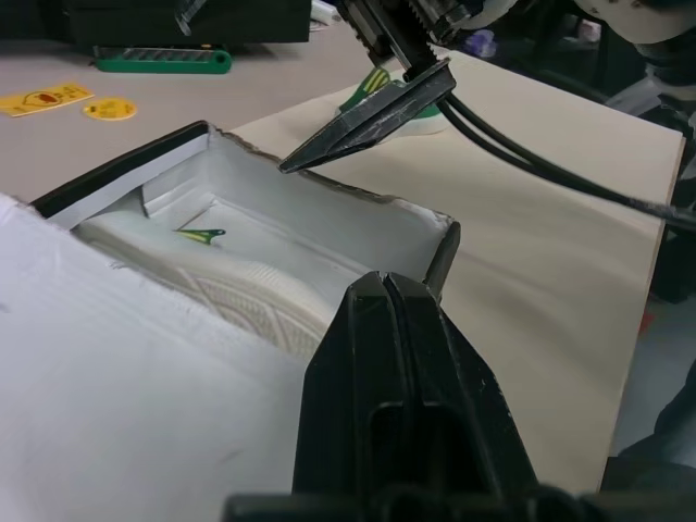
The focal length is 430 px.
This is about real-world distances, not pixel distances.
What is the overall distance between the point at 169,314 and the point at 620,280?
1.059 ft

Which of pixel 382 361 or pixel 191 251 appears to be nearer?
pixel 382 361

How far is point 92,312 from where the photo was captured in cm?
14.5

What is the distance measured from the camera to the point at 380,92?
0.170m

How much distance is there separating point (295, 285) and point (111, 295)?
0.065m

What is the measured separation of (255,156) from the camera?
26.1 cm

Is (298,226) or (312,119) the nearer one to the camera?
(298,226)

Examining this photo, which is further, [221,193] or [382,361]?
[221,193]

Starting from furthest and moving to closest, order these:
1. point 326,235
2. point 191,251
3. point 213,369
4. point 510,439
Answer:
point 326,235
point 191,251
point 213,369
point 510,439

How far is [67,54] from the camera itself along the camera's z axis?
45.8 centimetres

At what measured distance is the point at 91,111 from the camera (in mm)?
380

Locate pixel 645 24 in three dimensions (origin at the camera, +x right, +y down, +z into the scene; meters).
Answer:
(0.156, -0.124, 0.220)

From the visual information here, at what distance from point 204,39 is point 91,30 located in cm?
11.3

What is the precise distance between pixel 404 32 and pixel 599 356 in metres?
0.221

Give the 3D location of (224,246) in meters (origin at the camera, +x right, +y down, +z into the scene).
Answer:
(-0.076, -0.011, 0.271)

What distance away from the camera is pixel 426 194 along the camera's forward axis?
1.202 feet

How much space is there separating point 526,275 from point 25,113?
42.5cm

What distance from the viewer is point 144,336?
0.460 feet

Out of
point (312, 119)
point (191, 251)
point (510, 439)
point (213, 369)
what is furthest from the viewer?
point (312, 119)

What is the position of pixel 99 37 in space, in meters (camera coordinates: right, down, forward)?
(-0.245, -0.226, 0.423)

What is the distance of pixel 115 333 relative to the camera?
0.142 metres

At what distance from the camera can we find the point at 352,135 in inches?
6.94

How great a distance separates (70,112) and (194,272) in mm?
308
